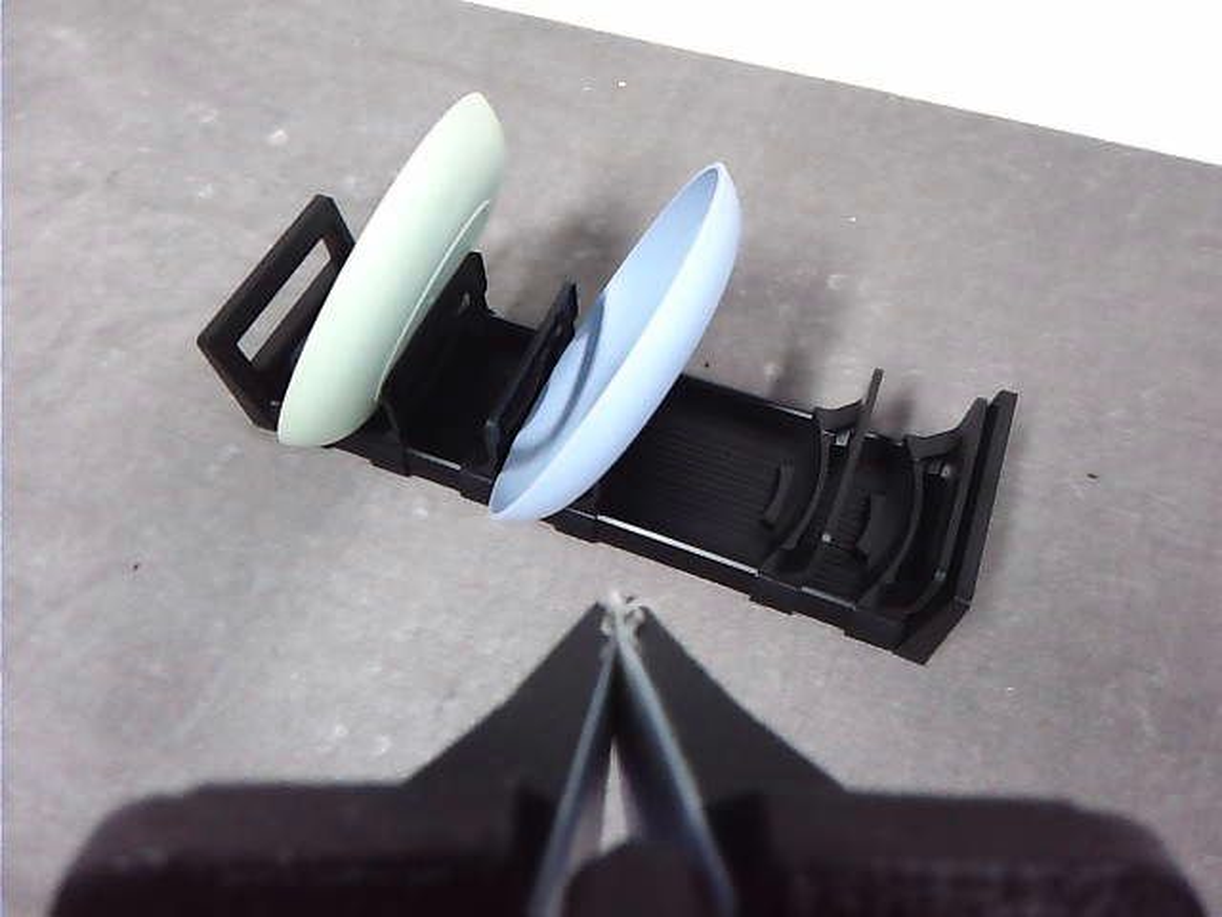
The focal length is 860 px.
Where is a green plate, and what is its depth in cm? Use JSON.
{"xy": [392, 266], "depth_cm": 35.2}
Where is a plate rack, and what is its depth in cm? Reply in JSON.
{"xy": [900, 516], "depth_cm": 44.9}
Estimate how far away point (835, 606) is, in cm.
42.7
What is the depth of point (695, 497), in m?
0.471
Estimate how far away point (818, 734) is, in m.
0.414
